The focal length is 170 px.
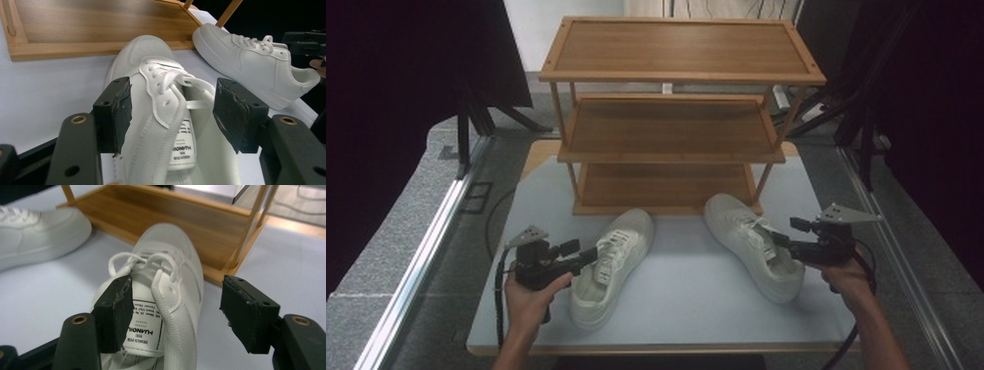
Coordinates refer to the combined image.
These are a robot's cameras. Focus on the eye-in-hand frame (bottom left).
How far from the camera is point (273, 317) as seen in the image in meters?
0.068

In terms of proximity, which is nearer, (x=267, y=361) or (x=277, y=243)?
(x=267, y=361)

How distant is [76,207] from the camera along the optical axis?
43.1 centimetres

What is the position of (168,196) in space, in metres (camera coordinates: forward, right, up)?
(0.442, 0.016, 0.215)

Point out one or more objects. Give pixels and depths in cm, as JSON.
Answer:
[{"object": "three-shelf wooden rack", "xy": [173, 211], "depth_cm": 39.2}]

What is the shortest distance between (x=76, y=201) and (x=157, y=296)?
463 millimetres

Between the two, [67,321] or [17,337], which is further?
[17,337]

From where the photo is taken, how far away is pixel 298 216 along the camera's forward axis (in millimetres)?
1536

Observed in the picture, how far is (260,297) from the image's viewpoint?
7.4 cm

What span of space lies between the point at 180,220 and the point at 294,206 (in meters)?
1.894

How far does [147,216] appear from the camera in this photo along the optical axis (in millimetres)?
382

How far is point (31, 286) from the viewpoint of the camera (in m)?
0.271

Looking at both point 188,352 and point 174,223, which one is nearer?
point 188,352

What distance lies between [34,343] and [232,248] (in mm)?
329

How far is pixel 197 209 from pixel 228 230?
103mm

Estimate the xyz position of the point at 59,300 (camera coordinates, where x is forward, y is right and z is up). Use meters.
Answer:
(0.251, -0.155, -0.035)

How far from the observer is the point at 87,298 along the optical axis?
0.250 metres

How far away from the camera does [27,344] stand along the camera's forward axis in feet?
0.686
